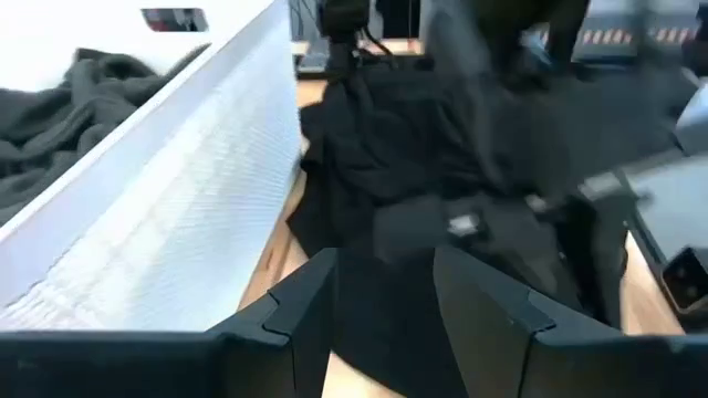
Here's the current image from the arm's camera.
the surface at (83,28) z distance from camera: 0.425 meters
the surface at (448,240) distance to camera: 0.195 meters
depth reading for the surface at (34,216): 0.141 meters
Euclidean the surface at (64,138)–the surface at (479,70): 0.321 meters
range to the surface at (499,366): 0.069 meters
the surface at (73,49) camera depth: 0.437 meters
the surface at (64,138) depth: 0.290 meters
